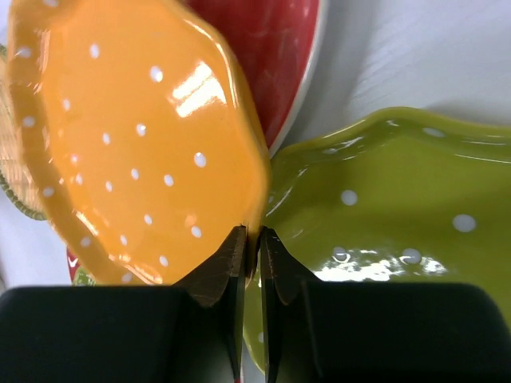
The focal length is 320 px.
[request] What's the camera depth reading for the green bowl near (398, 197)?
Options: 134 mm | 74 mm | 430 mm | 240 mm
[reply] 134 mm
[request] lateral offset of the green bowl from the gripper fingers?
Options: right 62 mm | left 62 mm
[reply] right 62 mm
